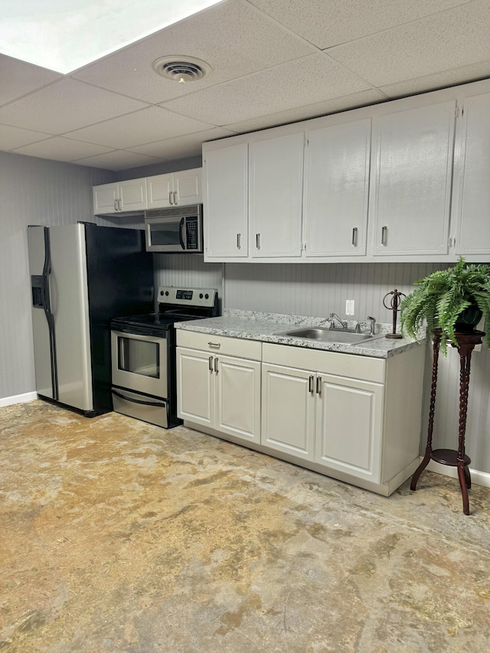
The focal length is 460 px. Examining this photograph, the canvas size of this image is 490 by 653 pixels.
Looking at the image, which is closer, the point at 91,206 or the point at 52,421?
the point at 52,421

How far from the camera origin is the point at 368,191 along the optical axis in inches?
113

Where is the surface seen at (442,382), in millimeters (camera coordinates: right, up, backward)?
(1276, -360, -2953)

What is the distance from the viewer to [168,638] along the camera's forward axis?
1.69 m

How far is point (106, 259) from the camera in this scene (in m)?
4.09

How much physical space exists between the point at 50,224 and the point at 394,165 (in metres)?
3.31

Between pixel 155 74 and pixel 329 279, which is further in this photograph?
pixel 329 279

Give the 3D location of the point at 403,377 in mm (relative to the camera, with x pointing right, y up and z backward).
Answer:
(938, -304, -2717)

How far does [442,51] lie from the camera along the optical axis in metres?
2.11

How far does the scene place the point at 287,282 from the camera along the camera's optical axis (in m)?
3.62

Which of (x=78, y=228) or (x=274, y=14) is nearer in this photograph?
(x=274, y=14)

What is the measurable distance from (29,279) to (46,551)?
9.46ft

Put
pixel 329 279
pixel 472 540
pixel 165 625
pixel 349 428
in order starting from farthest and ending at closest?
pixel 329 279, pixel 349 428, pixel 472 540, pixel 165 625

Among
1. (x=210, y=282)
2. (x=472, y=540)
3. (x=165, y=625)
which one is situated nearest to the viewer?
(x=165, y=625)

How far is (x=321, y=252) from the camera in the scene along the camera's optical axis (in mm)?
3115

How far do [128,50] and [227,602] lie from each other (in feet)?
8.01

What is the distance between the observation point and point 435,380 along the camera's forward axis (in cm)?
271

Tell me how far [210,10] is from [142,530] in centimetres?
239

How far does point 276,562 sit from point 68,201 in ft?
12.9

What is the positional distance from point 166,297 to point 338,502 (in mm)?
2603

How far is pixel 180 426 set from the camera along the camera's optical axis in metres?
3.84

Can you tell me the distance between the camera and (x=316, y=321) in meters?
3.45

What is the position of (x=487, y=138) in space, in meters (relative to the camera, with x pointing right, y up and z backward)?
(1.28, 0.99, -2.42)
